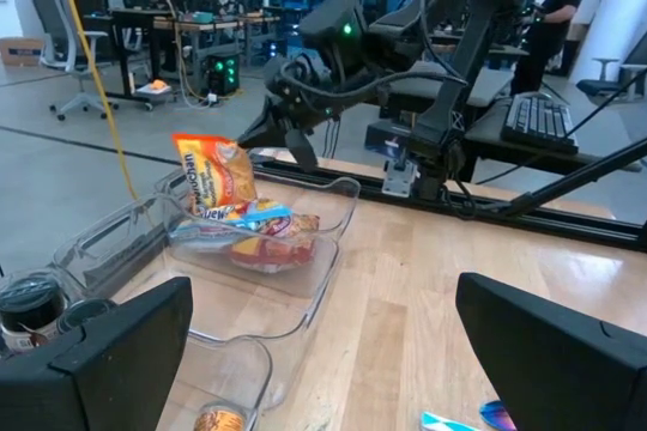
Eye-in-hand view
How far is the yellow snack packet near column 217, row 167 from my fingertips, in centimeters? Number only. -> 43.5
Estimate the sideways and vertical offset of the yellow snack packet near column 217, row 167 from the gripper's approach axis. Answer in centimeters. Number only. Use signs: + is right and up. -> (-10.4, -5.7)
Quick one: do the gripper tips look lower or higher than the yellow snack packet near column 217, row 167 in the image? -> lower
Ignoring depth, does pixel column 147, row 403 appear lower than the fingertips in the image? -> yes
